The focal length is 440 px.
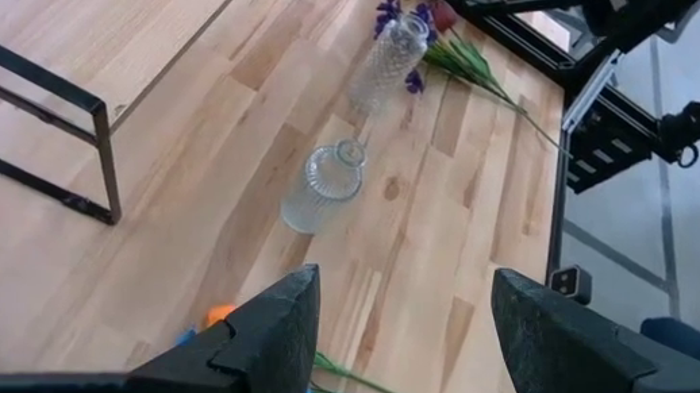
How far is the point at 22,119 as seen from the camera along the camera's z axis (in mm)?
410

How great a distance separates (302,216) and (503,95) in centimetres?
43.8

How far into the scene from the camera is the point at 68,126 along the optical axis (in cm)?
27.5

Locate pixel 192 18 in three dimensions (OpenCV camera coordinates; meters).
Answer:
(-0.120, -0.137, 0.346)

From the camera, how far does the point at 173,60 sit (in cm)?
32.7

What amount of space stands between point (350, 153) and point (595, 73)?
0.57 m

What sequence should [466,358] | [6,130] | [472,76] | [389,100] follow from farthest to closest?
[472,76]
[389,100]
[466,358]
[6,130]

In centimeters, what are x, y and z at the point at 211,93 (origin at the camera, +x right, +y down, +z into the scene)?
(-15.3, -11.4, 50.0)

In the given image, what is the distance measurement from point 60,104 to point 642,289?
7.470ft

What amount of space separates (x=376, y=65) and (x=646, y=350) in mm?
492

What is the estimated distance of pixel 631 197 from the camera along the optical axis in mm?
2163

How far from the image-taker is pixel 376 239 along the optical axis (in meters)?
0.50

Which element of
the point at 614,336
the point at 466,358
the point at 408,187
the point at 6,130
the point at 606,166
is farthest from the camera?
the point at 606,166

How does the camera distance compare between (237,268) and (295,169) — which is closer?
(237,268)

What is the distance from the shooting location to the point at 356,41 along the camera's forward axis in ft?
2.06

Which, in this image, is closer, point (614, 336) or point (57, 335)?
point (614, 336)

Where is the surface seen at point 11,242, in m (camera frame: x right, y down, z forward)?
(-0.275, 0.038, 0.366)

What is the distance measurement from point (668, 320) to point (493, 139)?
95.8 centimetres

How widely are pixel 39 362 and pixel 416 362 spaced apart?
33.6 centimetres

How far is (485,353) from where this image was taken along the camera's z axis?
496 millimetres

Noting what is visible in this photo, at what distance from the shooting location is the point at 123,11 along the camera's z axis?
0.33 meters

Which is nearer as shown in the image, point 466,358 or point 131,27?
point 131,27

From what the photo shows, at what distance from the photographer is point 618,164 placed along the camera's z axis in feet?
2.83
